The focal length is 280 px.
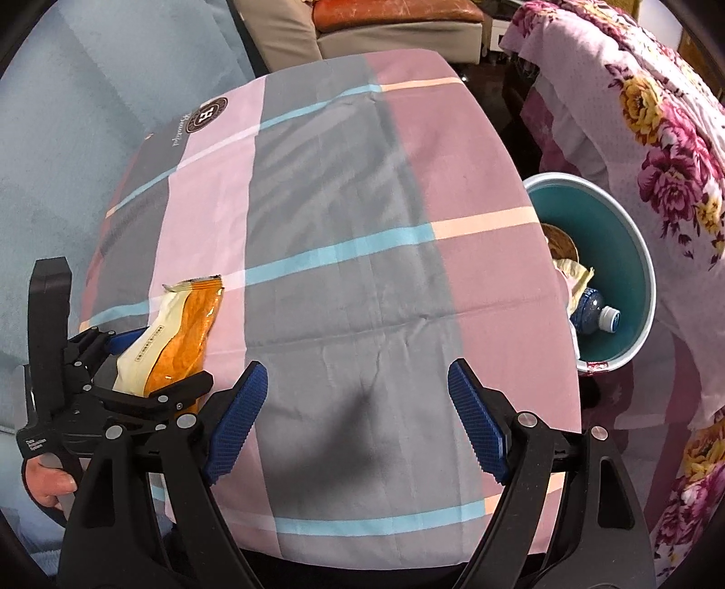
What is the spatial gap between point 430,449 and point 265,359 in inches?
5.25

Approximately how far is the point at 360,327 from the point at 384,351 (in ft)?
0.076

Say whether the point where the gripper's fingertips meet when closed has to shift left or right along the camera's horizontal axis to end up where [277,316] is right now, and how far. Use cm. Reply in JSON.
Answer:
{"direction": "left", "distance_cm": 6.2}

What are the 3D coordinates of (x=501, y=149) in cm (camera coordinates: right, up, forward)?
(13.7, 13.7, 21.5)

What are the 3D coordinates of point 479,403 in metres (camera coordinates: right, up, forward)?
(0.039, -0.035, 0.078)

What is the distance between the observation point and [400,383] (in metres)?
0.174

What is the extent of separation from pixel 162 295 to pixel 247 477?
19.4cm

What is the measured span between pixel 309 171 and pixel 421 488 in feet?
0.910

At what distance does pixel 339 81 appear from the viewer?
286mm

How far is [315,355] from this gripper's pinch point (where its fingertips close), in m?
0.069

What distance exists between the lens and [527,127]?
1.823 feet

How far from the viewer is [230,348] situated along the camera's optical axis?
0.670ft

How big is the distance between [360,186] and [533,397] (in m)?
0.213

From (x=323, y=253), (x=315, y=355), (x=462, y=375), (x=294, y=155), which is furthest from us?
(x=294, y=155)

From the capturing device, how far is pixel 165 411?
0.417 feet

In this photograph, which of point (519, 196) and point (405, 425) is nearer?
point (405, 425)

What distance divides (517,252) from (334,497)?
0.224 meters

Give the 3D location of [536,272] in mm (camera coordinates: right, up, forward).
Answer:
(134, 15, 178)

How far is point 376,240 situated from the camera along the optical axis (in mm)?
208

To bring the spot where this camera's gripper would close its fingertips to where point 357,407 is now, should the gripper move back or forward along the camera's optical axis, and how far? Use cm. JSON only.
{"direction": "forward", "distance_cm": 4.5}

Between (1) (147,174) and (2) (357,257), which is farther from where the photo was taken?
(1) (147,174)

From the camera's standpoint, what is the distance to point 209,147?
296 mm

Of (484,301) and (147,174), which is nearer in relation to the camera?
(484,301)

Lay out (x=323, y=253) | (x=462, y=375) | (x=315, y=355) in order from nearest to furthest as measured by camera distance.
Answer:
(x=462, y=375) → (x=315, y=355) → (x=323, y=253)

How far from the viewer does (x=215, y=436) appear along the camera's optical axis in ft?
0.208

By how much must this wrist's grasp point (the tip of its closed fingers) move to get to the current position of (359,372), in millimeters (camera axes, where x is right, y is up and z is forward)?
(0, -17, 52)

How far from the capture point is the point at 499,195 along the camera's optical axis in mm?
201
